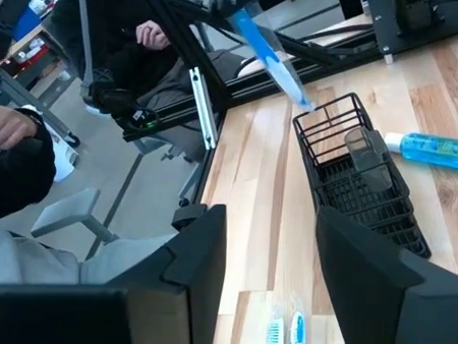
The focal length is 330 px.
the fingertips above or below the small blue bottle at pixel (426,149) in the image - below
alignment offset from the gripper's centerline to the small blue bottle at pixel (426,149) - right: 19 cm, down: 6 cm
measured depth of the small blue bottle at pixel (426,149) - 36 cm
